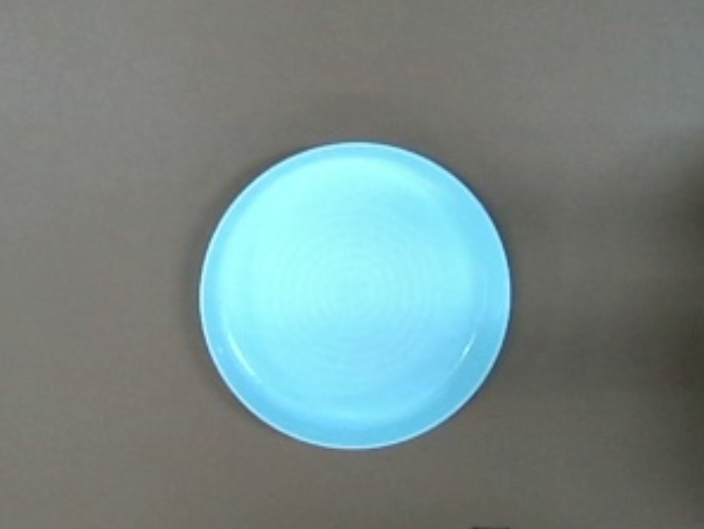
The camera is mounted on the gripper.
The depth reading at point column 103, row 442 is 572 millimetres.
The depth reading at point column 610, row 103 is 575 millimetres.
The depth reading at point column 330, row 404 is 578 millimetres.
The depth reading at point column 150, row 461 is 576 millimetres.
